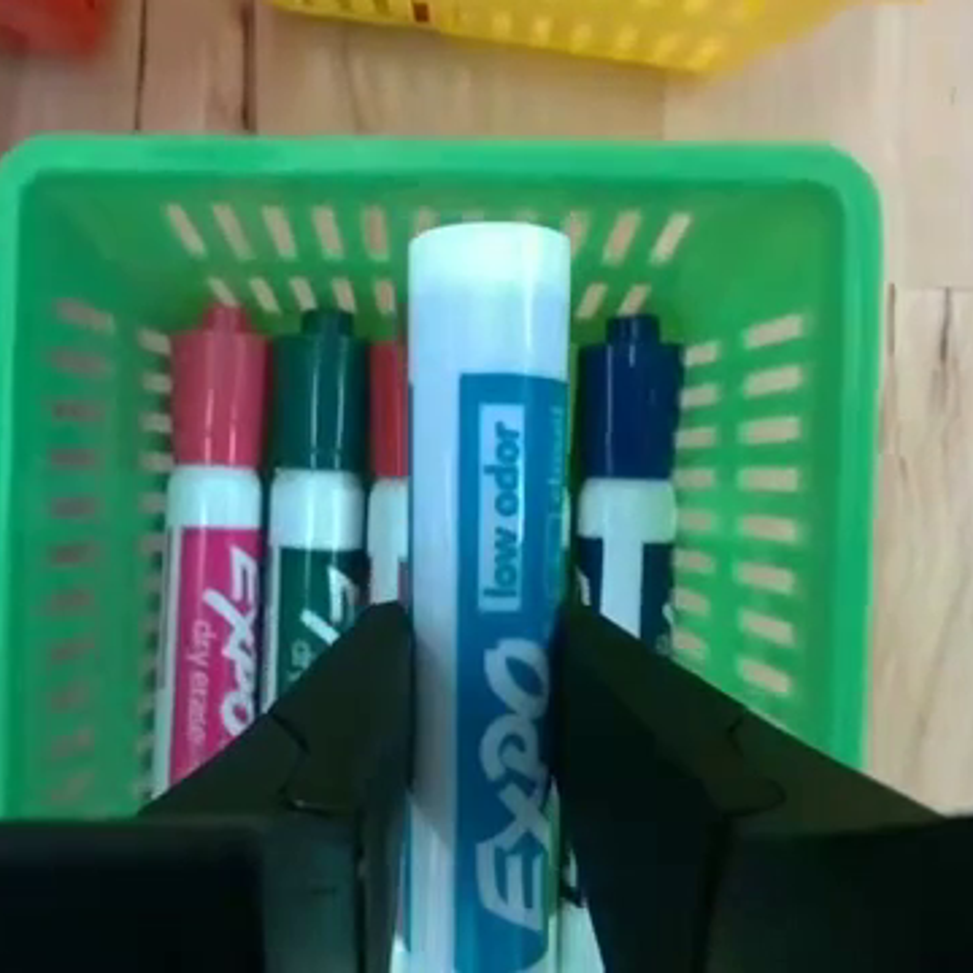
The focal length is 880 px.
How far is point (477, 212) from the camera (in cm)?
11.8
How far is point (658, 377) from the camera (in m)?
0.143
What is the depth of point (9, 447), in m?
0.111
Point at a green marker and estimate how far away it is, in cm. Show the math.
Pixel: (317, 539)
Edge pixels: (272, 508), (364, 511)
Size in the image = sqrt((364 - 272)^2 + (511 - 508)^2) = 92 px
Physical size ≈ 1.6 cm
Distance from the camera = focal length * physical size / size in the image = 880 * 1.6 / 92 = 15.3 cm
